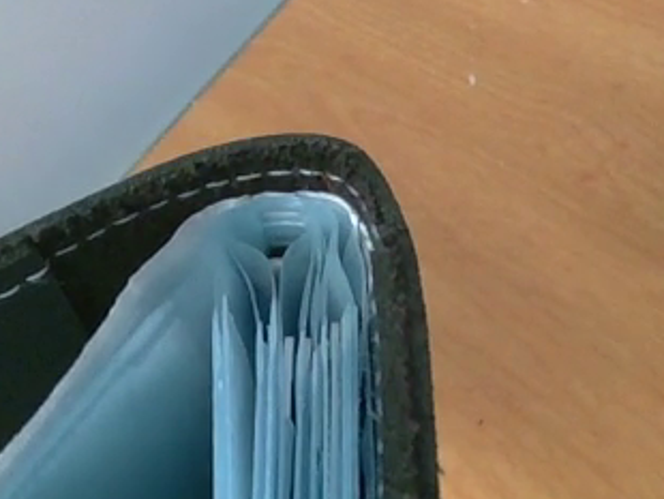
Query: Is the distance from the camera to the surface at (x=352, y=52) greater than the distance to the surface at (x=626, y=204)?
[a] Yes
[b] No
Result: a
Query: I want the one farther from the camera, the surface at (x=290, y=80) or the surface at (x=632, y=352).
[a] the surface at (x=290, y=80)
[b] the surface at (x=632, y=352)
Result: a
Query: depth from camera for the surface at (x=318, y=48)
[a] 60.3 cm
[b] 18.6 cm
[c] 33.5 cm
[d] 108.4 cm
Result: a
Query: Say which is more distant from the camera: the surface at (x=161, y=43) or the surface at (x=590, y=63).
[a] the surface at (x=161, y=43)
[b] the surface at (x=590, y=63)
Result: a
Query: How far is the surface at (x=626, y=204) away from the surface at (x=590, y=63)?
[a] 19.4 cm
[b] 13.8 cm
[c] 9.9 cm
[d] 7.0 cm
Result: c
